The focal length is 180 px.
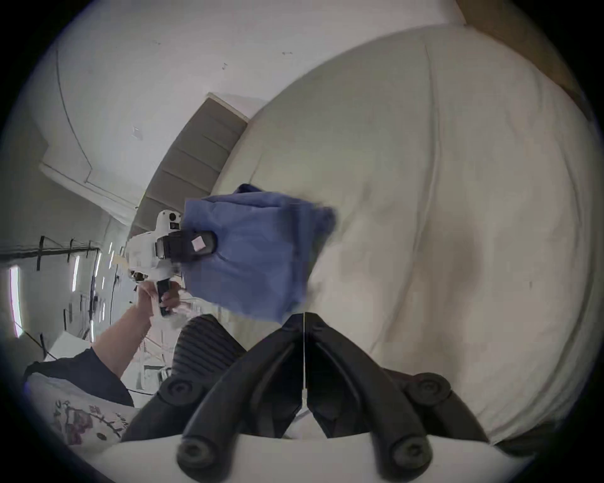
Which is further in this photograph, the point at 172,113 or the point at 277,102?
the point at 172,113

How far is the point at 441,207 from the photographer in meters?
0.15

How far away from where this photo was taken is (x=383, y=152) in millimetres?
223

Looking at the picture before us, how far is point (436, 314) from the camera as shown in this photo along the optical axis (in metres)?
0.13

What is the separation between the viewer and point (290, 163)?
0.38m

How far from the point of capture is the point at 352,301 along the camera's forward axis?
19.1cm

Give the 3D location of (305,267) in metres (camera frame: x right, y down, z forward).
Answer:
(0.005, 0.036, 0.249)

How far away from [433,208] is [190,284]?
378mm

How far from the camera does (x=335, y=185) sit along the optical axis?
0.877 ft

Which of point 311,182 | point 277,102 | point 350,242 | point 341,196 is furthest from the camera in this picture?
point 277,102

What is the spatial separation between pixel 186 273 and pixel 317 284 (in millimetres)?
228

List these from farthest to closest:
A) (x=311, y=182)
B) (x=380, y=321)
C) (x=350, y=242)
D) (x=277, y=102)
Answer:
1. (x=277, y=102)
2. (x=311, y=182)
3. (x=350, y=242)
4. (x=380, y=321)

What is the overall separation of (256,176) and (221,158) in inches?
26.04

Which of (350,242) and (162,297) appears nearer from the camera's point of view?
(350,242)

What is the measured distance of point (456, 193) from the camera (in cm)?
14.1

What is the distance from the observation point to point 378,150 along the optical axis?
22.9 centimetres

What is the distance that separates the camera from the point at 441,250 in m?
0.14

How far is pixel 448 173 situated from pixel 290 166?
31.6 centimetres

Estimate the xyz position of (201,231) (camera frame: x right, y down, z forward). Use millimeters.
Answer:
(-159, -16, 255)

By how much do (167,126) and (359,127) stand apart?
6.105 ft

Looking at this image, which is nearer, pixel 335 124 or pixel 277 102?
pixel 335 124

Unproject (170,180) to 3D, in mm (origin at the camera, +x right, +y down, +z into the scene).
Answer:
(-693, -324, 746)

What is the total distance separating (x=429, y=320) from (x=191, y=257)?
328mm
